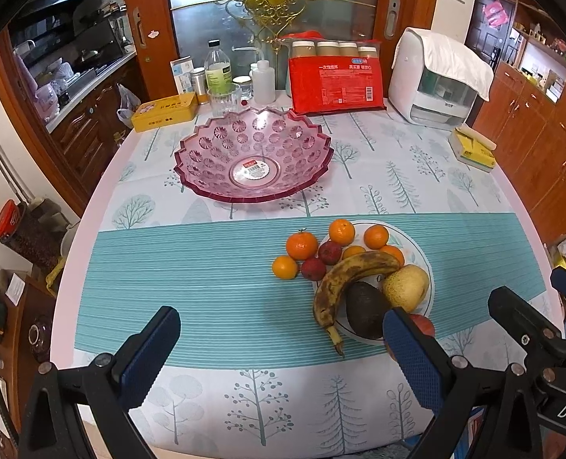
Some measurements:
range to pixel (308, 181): 0.348 m
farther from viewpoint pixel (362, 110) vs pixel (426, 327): pixel (362, 110)
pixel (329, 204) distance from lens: 0.417 m
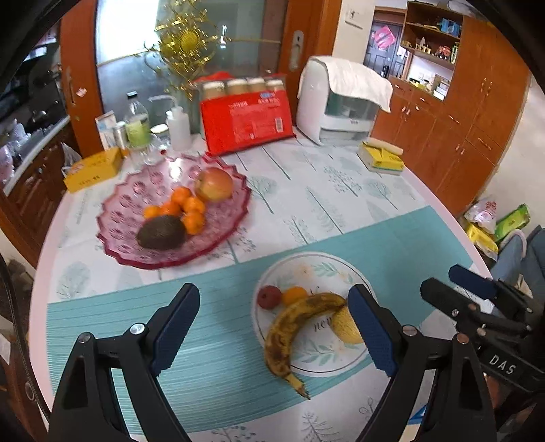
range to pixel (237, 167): 0.503 m
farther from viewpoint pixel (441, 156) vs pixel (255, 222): pixel (441, 156)
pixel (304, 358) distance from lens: 0.243 m
